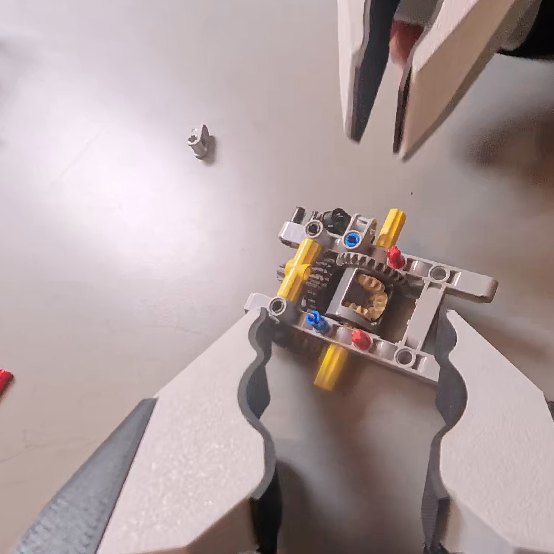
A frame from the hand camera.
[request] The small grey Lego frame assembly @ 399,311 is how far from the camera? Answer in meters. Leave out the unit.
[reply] 0.149
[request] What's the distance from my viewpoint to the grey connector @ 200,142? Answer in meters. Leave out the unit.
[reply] 0.220
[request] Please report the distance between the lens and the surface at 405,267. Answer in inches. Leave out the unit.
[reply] 5.6
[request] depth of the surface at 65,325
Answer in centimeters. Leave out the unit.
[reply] 19.9
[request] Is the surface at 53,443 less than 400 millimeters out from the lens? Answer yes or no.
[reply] yes
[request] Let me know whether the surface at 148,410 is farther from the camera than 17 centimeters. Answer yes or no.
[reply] no
